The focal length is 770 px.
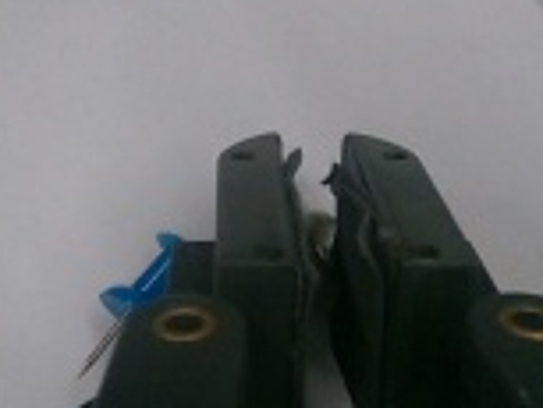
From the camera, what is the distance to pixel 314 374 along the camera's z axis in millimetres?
96

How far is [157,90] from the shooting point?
12.7cm

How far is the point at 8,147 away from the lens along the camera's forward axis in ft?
0.40

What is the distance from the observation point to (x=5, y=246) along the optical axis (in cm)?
11.4

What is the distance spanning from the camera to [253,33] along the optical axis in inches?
5.22

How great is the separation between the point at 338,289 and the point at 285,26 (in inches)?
2.35

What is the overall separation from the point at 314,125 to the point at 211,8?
3.0 centimetres

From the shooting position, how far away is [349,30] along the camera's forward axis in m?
0.13

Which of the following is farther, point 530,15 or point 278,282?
point 530,15

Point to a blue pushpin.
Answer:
(147, 285)

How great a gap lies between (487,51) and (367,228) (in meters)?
0.07

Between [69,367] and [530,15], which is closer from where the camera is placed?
[69,367]

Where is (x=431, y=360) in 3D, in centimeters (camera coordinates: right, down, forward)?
(1.5, 1.4, 7.2)

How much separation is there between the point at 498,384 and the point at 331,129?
2.71 inches

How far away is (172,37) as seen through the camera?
13.2 cm

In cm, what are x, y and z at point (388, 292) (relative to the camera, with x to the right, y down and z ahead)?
(1.1, 0.8, 7.2)

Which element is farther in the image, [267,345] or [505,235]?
[505,235]

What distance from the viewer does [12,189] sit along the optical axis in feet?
0.39
